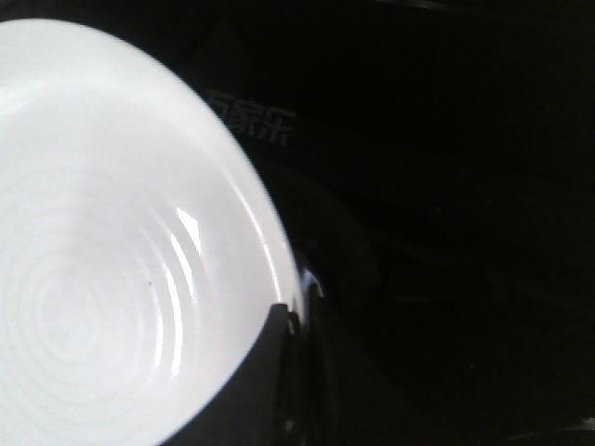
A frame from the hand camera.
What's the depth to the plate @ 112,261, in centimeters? Approx. 14.5 cm.
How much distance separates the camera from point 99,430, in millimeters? Approx. 143 mm.
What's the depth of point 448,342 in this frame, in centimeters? Approx. 15.7 cm.
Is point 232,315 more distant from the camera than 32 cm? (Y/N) N.
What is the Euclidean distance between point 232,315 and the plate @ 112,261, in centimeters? Approx. 4.2 cm.
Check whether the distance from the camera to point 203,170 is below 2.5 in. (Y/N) N.
